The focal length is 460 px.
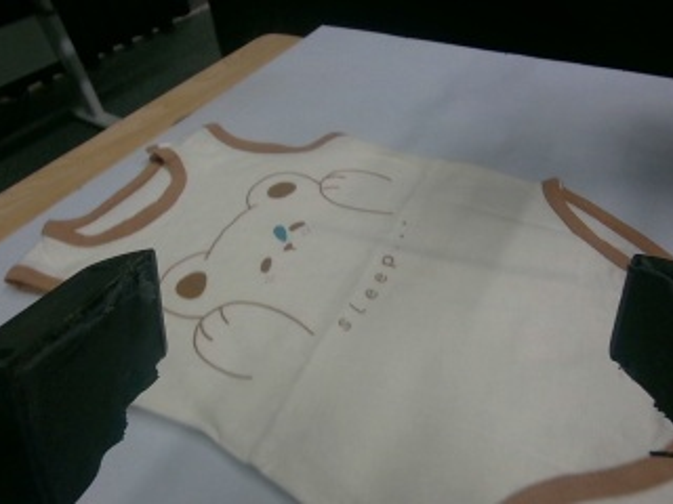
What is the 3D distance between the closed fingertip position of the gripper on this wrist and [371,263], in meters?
0.196

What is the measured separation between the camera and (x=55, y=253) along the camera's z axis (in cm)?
33.7

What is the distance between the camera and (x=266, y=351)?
0.875ft

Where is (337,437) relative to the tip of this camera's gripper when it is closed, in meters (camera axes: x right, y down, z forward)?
(-0.011, 0.086, 0.115)

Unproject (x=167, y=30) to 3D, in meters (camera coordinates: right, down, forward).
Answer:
(-0.901, -1.184, 2.440)

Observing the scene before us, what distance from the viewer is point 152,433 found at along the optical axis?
23.8cm

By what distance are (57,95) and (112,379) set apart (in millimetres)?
2366

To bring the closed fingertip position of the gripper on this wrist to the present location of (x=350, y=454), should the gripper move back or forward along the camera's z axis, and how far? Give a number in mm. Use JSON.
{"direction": "forward", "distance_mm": 109}

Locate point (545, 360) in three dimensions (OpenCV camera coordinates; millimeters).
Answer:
(116, 60, 249)

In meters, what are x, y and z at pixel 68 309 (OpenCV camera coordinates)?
(-0.038, 0.008, 0.065)

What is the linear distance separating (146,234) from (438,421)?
0.249 metres

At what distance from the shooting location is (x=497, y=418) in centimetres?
22.8

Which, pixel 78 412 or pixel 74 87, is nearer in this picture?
pixel 78 412

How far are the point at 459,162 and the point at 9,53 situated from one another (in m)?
1.776

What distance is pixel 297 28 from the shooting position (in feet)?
3.869

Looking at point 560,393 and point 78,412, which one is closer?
point 78,412

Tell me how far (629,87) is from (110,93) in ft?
6.734

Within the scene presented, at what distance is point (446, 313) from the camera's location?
275 mm

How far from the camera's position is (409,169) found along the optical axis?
0.381m

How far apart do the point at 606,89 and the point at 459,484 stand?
16.74 inches

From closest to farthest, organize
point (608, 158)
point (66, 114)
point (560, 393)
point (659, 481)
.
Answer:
point (659, 481), point (560, 393), point (608, 158), point (66, 114)

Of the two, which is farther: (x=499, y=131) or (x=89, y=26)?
(x=89, y=26)

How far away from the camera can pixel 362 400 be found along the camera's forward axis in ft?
0.791

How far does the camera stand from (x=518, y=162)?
1.238ft

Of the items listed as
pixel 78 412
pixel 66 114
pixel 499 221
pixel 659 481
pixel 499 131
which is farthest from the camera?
pixel 66 114

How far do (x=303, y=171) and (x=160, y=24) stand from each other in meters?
2.455

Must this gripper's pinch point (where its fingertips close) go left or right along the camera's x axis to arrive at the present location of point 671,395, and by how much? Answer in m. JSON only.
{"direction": "right", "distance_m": 0.043}
